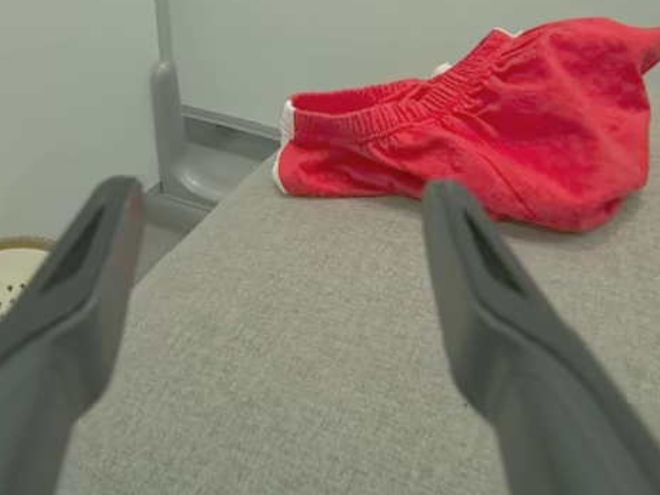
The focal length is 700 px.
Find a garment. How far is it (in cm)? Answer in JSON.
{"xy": [525, 123], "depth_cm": 35.0}
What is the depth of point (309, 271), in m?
0.333
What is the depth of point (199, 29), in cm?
105.3
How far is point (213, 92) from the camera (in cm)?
109.6
